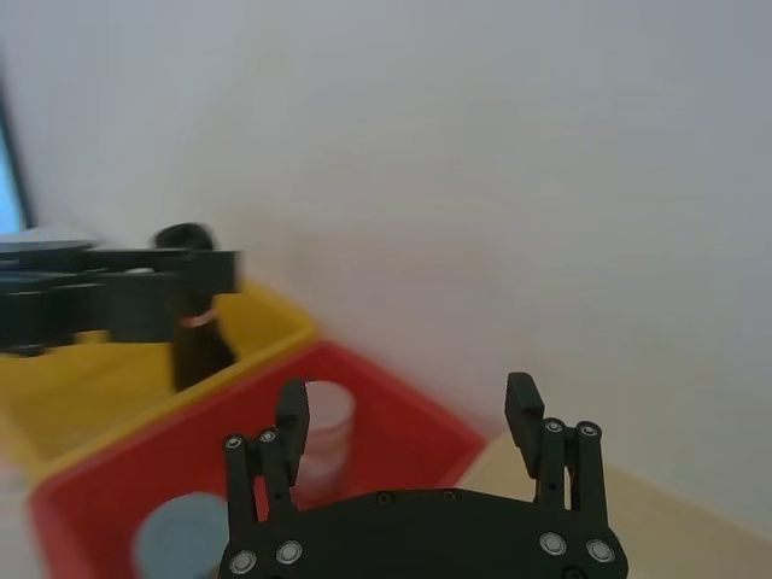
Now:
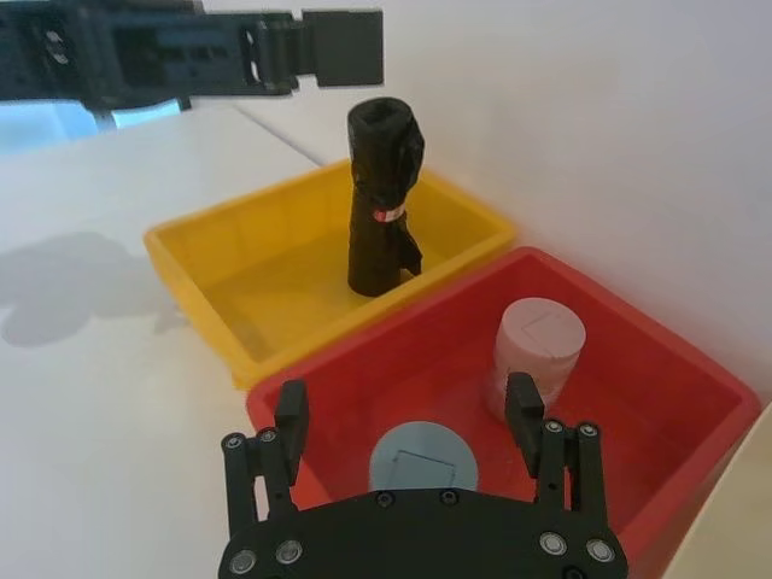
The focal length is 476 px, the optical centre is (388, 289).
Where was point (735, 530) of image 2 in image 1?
hidden
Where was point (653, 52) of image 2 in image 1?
[383, 192]
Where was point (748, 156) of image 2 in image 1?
[451, 263]
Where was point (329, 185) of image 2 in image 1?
hidden
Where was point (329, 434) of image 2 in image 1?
[129, 529]
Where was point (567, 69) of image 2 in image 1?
[334, 201]
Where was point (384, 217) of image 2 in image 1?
[190, 323]
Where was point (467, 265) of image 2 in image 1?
[267, 359]
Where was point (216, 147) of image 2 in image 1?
hidden
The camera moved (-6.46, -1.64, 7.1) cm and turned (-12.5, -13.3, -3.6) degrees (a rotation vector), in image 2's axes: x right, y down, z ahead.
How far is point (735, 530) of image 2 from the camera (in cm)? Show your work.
Same point in image 1: hidden, so can't triangulate
Depth: about 27.7 cm
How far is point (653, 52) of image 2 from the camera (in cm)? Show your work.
Same point in image 1: (383, 192)
Lens distortion: small
Corrected for the turn = (383, 192) rotated by (12.5, 13.3, 3.6) degrees = (510, 76)
Shift in x = 510 - 653 = -143 px
Pixels from centre = 510 - 388 = 122 px
Depth = (focal length * move right - pixels from centre * move ahead) / shift = (476 * (-6.46) - 122 * 7.1) / (-143) = (-3074.96 - 866.2) / (-143) = -3941.16 / (-143) = 27.6 cm
